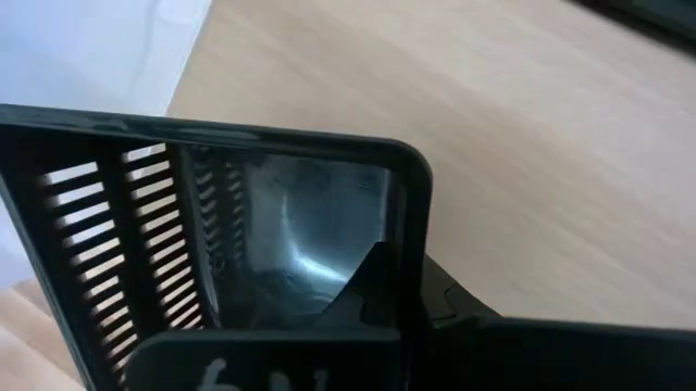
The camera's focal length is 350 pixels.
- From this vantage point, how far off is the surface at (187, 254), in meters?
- 0.159 meters.
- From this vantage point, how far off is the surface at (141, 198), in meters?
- 0.138 meters.
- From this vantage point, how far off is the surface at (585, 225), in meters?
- 0.144 meters.
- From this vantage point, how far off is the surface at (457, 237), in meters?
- 0.158 meters.
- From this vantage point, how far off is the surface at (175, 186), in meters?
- 0.147 meters.
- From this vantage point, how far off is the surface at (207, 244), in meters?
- 0.161 meters.
